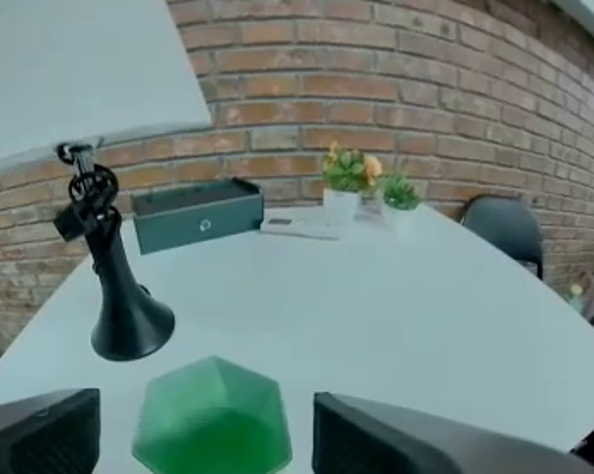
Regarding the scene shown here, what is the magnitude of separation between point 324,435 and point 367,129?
68.0cm

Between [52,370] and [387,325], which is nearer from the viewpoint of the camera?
[52,370]

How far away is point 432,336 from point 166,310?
12.05 inches

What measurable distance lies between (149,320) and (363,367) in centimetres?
22.1

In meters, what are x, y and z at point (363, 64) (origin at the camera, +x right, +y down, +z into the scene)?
(0.175, -0.396, 0.585)

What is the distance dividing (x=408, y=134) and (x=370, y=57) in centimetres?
20.6

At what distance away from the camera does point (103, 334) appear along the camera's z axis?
0.674ft

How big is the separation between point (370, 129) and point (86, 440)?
0.727 meters

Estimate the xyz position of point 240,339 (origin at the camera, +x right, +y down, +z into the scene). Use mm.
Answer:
(-55, 109, 259)

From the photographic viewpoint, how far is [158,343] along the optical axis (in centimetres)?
22.4

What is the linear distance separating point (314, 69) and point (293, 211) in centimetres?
32.6

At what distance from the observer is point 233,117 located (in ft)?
1.854

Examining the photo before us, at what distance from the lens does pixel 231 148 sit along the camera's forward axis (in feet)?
1.936

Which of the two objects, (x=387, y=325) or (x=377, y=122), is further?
(x=377, y=122)

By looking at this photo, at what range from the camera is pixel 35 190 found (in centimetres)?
48.0

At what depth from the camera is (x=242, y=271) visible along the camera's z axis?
0.379 m

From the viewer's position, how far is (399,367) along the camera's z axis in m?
0.250

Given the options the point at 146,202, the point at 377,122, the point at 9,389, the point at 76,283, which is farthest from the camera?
the point at 377,122

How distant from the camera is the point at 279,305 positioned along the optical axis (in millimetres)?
317

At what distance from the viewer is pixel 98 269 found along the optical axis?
0.630 feet

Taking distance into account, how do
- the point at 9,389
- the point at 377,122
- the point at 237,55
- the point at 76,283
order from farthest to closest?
the point at 377,122 > the point at 237,55 > the point at 76,283 > the point at 9,389

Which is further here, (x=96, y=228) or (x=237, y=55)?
(x=237, y=55)

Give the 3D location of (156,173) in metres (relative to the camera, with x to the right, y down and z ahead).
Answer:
(-0.330, -0.164, 0.566)
